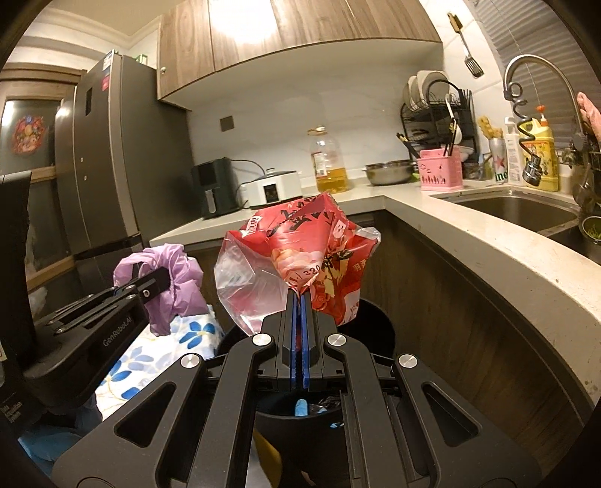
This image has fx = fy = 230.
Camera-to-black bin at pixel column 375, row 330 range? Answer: approximately 29.2 centimetres
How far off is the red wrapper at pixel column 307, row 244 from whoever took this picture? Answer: approximately 13.8 centimetres
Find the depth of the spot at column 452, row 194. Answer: approximately 55.7 centimetres
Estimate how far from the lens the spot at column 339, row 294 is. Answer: approximately 14.5 centimetres
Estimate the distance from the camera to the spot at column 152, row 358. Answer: approximately 35.4 centimetres
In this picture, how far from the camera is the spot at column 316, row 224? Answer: approximately 15.0 centimetres
